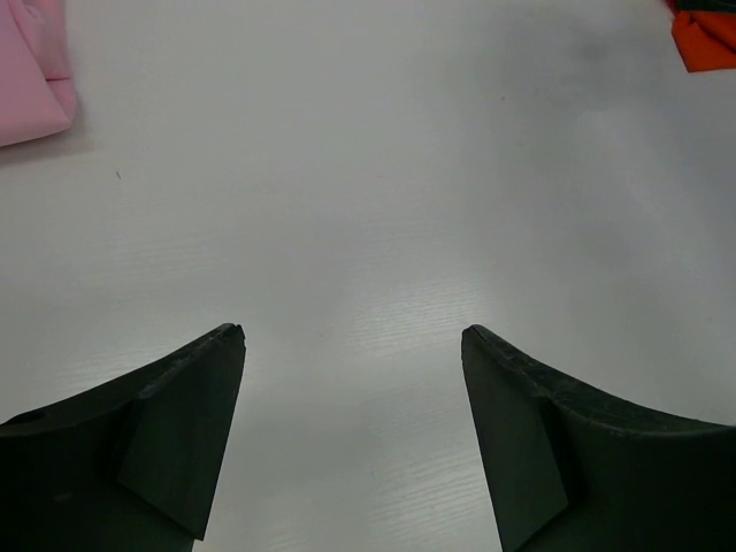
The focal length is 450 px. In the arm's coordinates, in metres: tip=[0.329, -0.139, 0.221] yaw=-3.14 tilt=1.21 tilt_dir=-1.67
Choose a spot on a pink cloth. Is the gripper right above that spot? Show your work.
Pink cloth: pixel (37, 89)
Spot straight below the gripper: (298, 383)
Gap right in the image ≈ -0.191 m
Gap up in the image ≈ 0.191 m
Image right, in the arm's axes = (cos(yaw), sin(yaw)) = (cos(-3.14), sin(-3.14)) = (-1.000, -0.002)
Image up, in the arm's axes = (-sin(yaw), cos(yaw)) = (0.002, -1.000)
Move = gap right × image right + gap up × image up = -0.191 × (-1.000, -0.002) + 0.191 × (0.002, -1.000) = (0.191, -0.191) m
Target = tip + move = (0.329, -0.139) + (0.191, -0.191) = (0.520, -0.330) m
Distance to move = √(0.191² + (-0.191)²) = 0.270 m
Lined up (within 0.02 m)? 0.270 ≥ 0.02, so no
